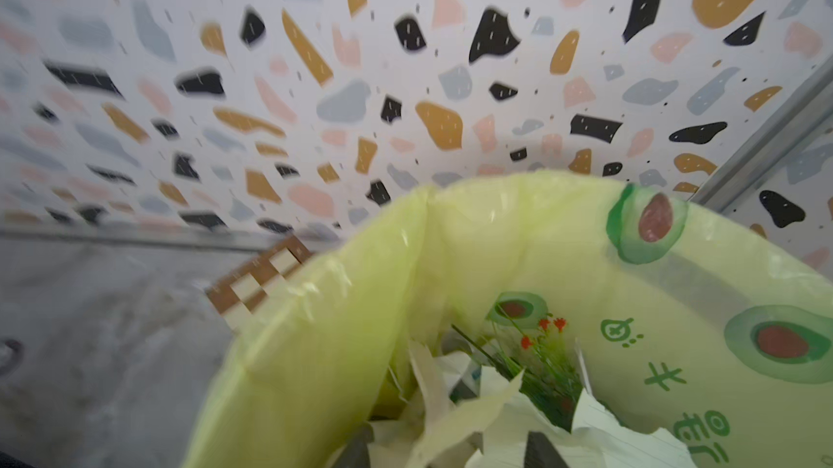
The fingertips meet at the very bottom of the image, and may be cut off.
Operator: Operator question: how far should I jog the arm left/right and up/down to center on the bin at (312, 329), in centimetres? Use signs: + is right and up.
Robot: [-5.0, +1.7]
